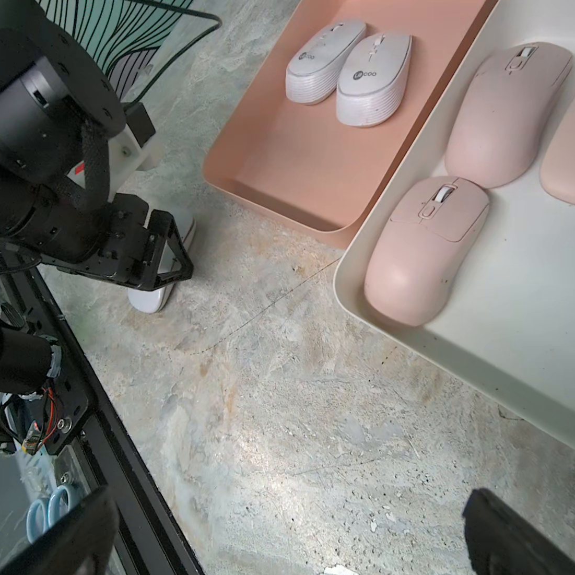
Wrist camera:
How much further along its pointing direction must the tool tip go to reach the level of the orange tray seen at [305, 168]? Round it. The gripper's remaining advance to be level with the orange tray is 12 inches.
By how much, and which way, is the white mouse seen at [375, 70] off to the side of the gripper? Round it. The TCP must translate sideways to align with the white mouse seen at [375, 70], by 3 inches to the right.
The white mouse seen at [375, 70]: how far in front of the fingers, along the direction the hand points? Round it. Along the gripper's pointing direction, the white mouse seen at [375, 70] lies ahead of the fingertips by 12 inches.
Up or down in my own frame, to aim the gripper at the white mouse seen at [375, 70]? In the end effector's frame, the vertical direction toward the white mouse seen at [375, 70] is up.
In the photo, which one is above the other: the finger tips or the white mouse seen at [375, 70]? In the photo, the white mouse seen at [375, 70] is above the finger tips.
